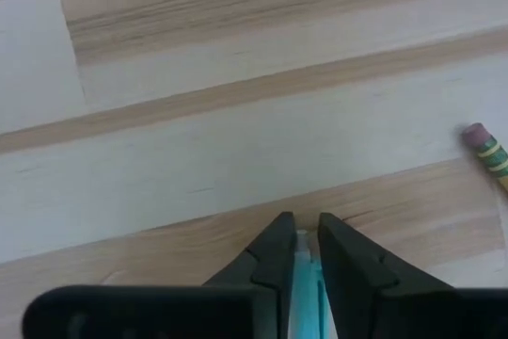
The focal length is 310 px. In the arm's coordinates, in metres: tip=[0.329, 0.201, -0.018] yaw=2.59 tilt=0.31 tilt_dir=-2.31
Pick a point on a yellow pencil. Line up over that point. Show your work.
Yellow pencil: at (495, 158)
Where the gripper would land: (307, 223)
Offset right in the picture ~ 0.062 m
Offset up in the picture ~ 0.024 m
Picture right, in the arm's axes = (cos(yaw), sin(yaw)) = (cos(2.59), sin(2.59)) = (-0.852, 0.524)
Picture up, in the arm's axes = (-sin(yaw), cos(yaw)) = (-0.524, -0.852)
Move = offset right * picture right + offset up * picture up = 0.062 * (-0.852, 0.524) + 0.024 * (-0.524, -0.852) = (-0.065, 0.012) m
New position = tip + move = (0.329, 0.201) + (-0.065, 0.012) = (0.264, 0.213) m
Distance to move = sqrt((-0.065)**2 + 0.012**2) = 0.066 m
Lined up to begin with (within 0.02 m)? 0.066 >= 0.02, so no
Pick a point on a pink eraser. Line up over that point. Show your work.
Pink eraser: at (476, 135)
Where the gripper would land: (307, 223)
Offset right in the picture ~ 0.056 m
Offset up in the picture ~ 0.031 m
Picture right, in the arm's axes = (cos(yaw), sin(yaw)) = (cos(2.59), sin(2.59)) = (-0.852, 0.524)
Picture up, in the arm's axes = (-sin(yaw), cos(yaw)) = (-0.524, -0.852)
Move = offset right * picture right + offset up * picture up = 0.056 * (-0.852, 0.524) + 0.031 * (-0.524, -0.852) = (-0.064, 0.003) m
New position = tip + move = (0.329, 0.201) + (-0.064, 0.003) = (0.265, 0.204) m
Distance to move = sqrt((-0.064)**2 + 0.003**2) = 0.064 m
Lined up to begin with (within 0.02 m)? 0.064 >= 0.02, so no
